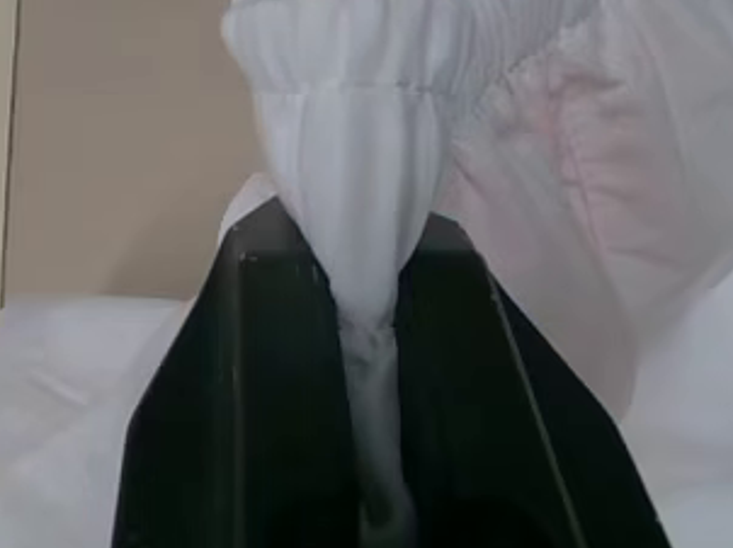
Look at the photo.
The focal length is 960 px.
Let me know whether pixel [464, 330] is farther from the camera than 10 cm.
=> No.
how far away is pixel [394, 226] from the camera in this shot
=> 7.3 cm.
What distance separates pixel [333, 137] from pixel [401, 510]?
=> 2.8 cm.
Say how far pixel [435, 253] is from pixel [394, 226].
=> 0.4 cm.
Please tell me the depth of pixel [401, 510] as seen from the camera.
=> 7.0 cm.
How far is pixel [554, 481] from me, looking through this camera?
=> 6.6 cm.
